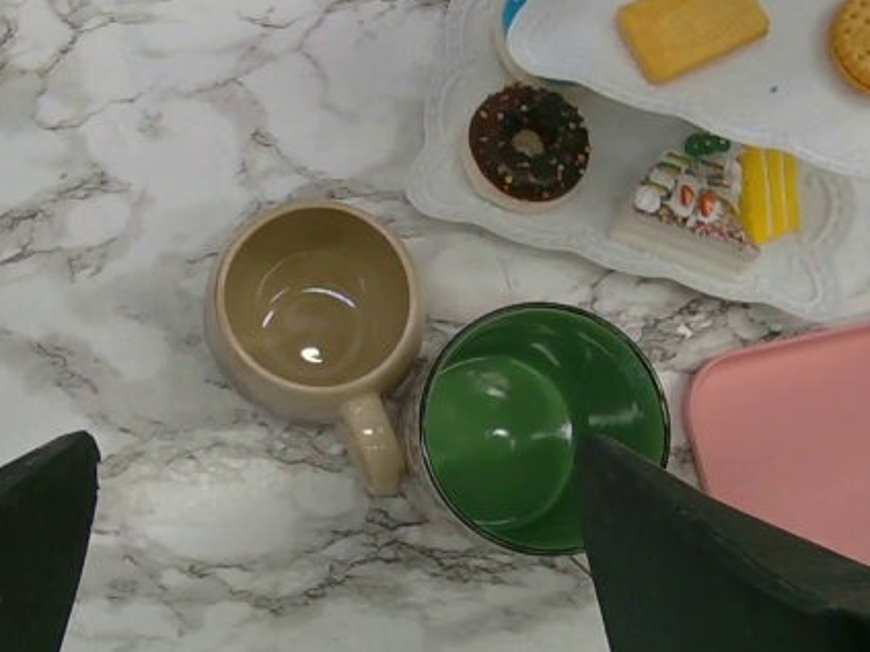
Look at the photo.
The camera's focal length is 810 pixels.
**Question:** After rotating the image 180 degrees, does the green-inside mug located at (535, 377) appear to the left of the beige mug located at (315, 301)?
**Answer:** yes

**Question:** Suppose the beige mug located at (315, 301) and the green-inside mug located at (535, 377) swapped spots. In the image, which side of the green-inside mug located at (535, 377) would the beige mug located at (315, 301) then be on: right or left?
**Answer:** right

